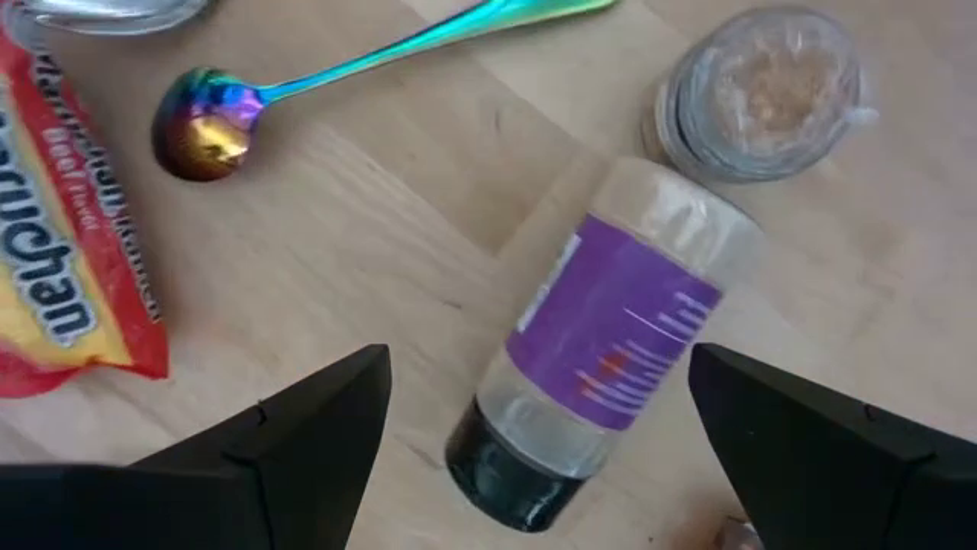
The arm must reach the black lid seen at (521, 494), starting from the small jar seen at (754, 112); which direction across the image is that, left or right?
left
Putting the small jar seen at (754, 112) and the black lid seen at (521, 494) in a lunchbox without changing their sideways order in the image, on which side does the black lid seen at (521, 494) end up: left or right?
left
